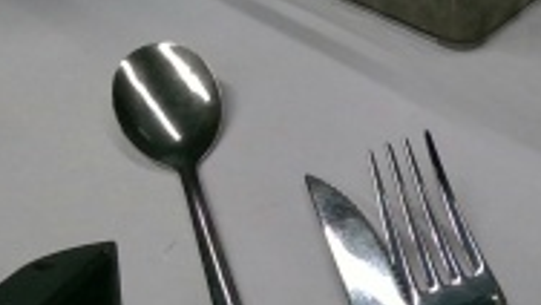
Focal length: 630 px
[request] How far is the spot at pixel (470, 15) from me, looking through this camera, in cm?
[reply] 22.3 cm.
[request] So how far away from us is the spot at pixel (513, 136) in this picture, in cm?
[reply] 19.4 cm.
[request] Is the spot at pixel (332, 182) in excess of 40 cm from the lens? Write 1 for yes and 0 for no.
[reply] 0
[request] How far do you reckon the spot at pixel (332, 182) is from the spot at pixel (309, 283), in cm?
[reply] 3.8 cm.
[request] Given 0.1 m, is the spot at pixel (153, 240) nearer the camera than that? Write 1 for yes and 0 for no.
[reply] 0
